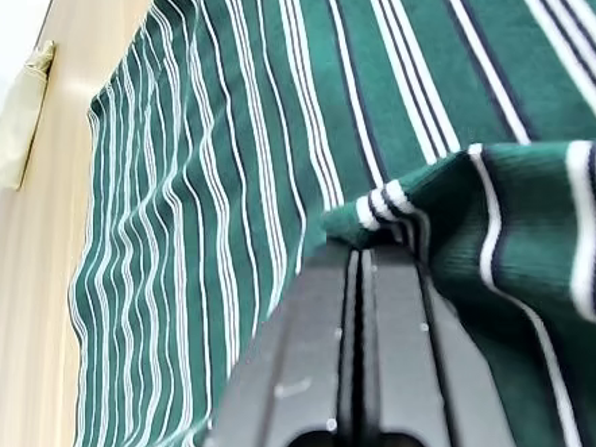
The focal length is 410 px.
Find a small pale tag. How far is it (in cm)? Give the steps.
Position in the image: (18, 116)
Edge pixels: (0, 185), (36, 51)
Span in the image = sqrt((36 - 0)^2 + (185 - 51)^2) = 139 px
Real span: about 20.2 cm
Depth = focal length * real span / span in the image = 410 * 20.2 / 139 = 59.6 cm
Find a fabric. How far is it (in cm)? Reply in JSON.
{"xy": [456, 184], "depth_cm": 7.4}
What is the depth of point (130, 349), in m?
0.242
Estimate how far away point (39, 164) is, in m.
0.526
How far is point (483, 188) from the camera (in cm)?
7.3
